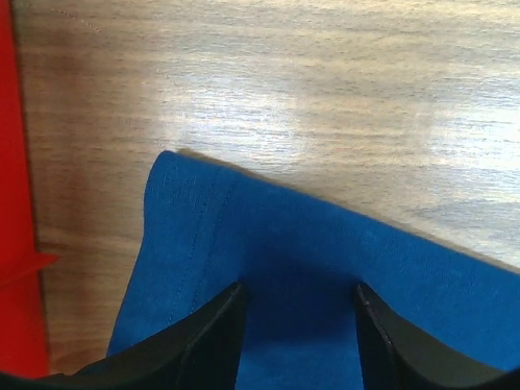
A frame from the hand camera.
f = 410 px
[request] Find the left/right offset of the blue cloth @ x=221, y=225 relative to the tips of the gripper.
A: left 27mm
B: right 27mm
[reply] A
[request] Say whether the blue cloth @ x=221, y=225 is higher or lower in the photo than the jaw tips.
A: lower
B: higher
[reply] B
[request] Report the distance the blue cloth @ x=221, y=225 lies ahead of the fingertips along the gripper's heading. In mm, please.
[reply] 16mm.
